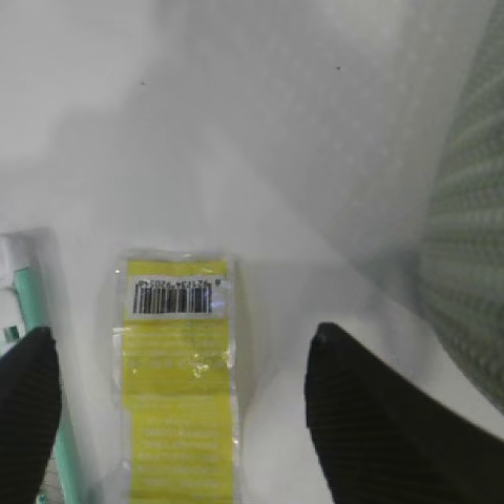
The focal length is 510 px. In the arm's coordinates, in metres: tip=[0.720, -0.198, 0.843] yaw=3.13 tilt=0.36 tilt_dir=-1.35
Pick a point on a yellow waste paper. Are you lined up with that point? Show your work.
Yellow waste paper: at (176, 390)
Spot straight below the gripper: (187, 303)
Offset right in the picture ≈ -0.004 m
Offset up in the picture ≈ -0.025 m
Picture right, in the arm's axes = (cos(yaw), sin(yaw)) = (cos(3.13), sin(3.13)) = (-1.000, 0.012)
Picture up, in the arm's axes = (-sin(yaw), cos(yaw)) = (-0.012, -1.000)
Move = offset right × picture right + offset up × picture up = -0.004 × (-1.000, 0.012) + (-0.025) × (-0.012, -1.000) = (0.004, 0.025) m
New position = tip + move = (0.720, -0.198) + (0.004, 0.025) = (0.724, -0.173) m
Distance to move = √(0.004² + 0.025²) = 0.025 m
Lined up (within 0.02 m)? 0.025 ≥ 0.02, so no
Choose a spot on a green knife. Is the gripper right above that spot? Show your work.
Green knife: at (15, 305)
Spot straight below the gripper: (187, 303)
Offset right in the picture ≈ -0.054 m
Offset up in the picture ≈ 0.000 m
Picture right, in the arm's axes = (cos(yaw), sin(yaw)) = (cos(3.13), sin(3.13)) = (-1.000, 0.012)
Picture up, in the arm's axes = (-sin(yaw), cos(yaw)) = (-0.012, -1.000)
Move = offset right × picture right + offset up × picture up = -0.054 × (-1.000, 0.012) + 0.000 × (-0.012, -1.000) = (0.054, -0.001) m
New position = tip + move = (0.720, -0.198) + (0.054, -0.001) = (0.774, -0.199) m
Distance to move = √(0.054² + (-0.001)²) = 0.054 m
Lined up (within 0.02 m)? 0.054 ≥ 0.02, so no
